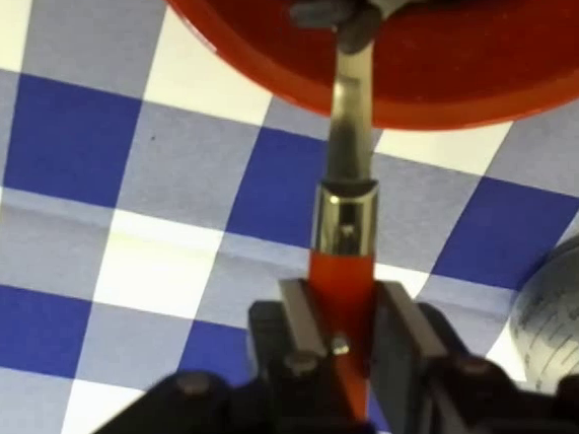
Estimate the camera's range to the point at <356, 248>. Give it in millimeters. Approximately 161mm
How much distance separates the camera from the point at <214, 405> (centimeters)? Approximately 11.5cm
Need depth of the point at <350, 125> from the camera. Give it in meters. Approximately 0.158m
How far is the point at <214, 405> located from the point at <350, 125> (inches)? Approximately 2.7in
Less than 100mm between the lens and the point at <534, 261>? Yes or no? No
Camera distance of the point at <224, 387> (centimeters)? Approximately 12.0cm
